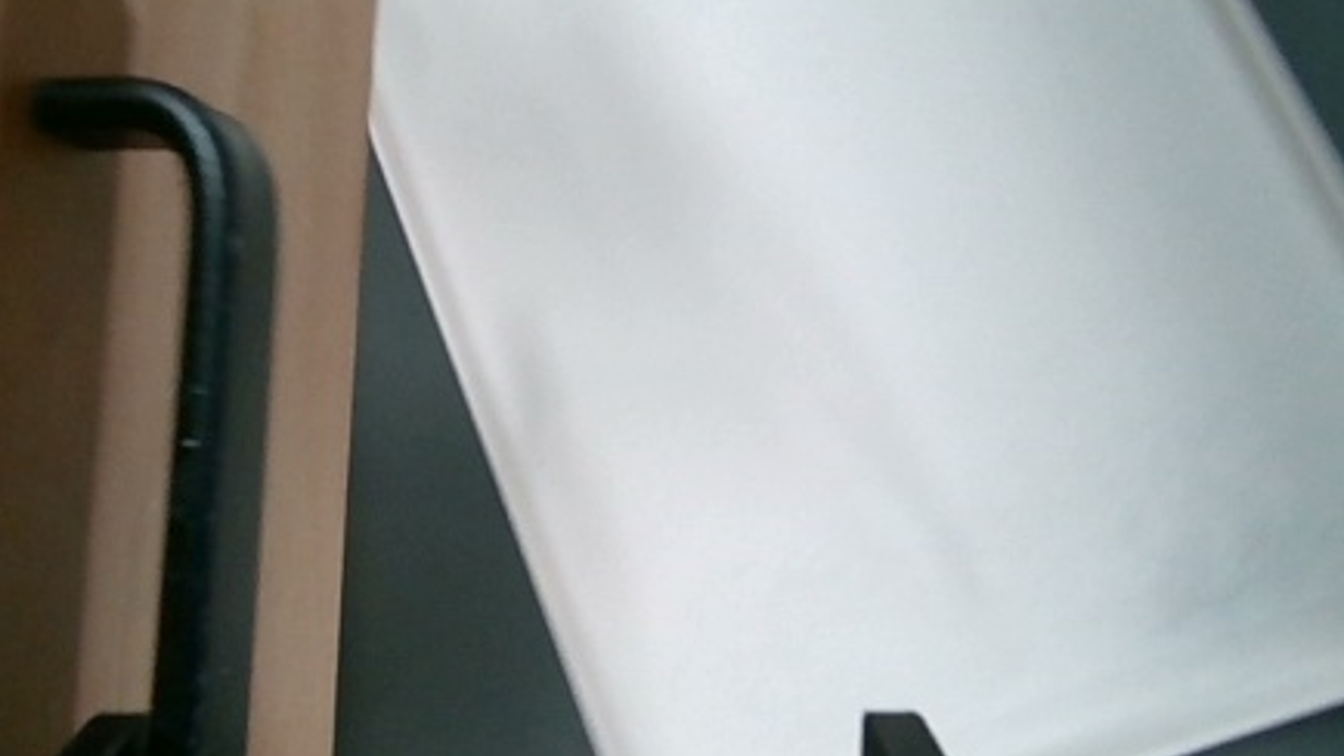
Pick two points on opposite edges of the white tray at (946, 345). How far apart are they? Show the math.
Actual size ~ 27.6 cm
Edge pixels: (464, 372), (1283, 70)
Apparent size = sqrt((1283 - 464)**2 + (372 - 70)**2) = 873 px
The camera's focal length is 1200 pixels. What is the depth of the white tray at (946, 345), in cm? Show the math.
Distance = focal length * actual size / apparent size = 1200 * 27.6 / 873 = 37.9 cm
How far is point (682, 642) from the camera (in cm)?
38.9
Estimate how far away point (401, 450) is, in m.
0.43
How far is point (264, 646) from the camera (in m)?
0.20
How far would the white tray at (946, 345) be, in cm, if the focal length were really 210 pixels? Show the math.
Distance = focal length * actual size / apparent size = 210 * 27.6 / 873 = 6.6 cm
